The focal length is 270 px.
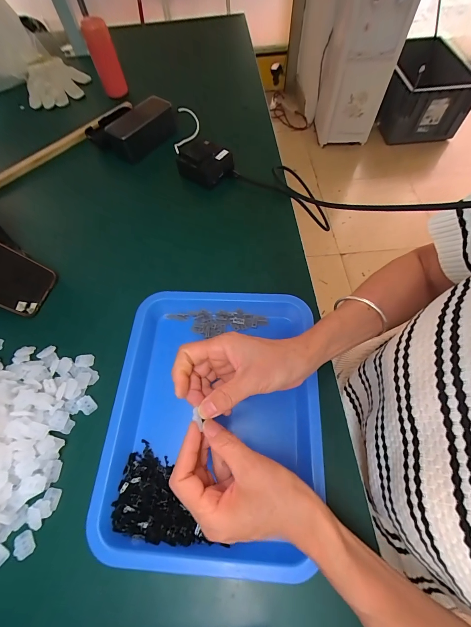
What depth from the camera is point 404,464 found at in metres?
0.227

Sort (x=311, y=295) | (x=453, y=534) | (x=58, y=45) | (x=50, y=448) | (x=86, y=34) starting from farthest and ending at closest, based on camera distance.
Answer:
(x=58, y=45) → (x=86, y=34) → (x=311, y=295) → (x=50, y=448) → (x=453, y=534)

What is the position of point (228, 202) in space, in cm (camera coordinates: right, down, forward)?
(-1.2, -19.6, 48.9)

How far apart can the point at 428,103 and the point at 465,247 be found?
162.6 centimetres

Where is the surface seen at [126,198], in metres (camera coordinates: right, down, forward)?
(-0.210, -0.222, 0.538)

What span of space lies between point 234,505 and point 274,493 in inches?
1.20

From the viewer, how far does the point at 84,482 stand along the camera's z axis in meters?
0.309

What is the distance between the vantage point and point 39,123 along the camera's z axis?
63.5 centimetres

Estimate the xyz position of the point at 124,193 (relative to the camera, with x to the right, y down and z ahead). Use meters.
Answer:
(-0.216, -0.234, 0.540)

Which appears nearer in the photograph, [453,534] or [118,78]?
[453,534]

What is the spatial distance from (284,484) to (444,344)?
0.166m

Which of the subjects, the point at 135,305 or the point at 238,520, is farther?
the point at 135,305

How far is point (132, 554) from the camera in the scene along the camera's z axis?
24.6 centimetres

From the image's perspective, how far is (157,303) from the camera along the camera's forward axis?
1.184 ft

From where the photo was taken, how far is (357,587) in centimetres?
19.1

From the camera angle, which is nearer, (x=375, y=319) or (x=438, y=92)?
(x=375, y=319)

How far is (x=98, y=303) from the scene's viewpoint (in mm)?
553

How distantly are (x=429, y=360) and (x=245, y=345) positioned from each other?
0.497ft

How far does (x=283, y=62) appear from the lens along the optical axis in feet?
5.438

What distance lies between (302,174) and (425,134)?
715 millimetres

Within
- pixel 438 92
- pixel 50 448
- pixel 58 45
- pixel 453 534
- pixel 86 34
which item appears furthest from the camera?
pixel 438 92

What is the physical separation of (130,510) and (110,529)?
2.1cm

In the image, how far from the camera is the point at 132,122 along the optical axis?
0.503 meters
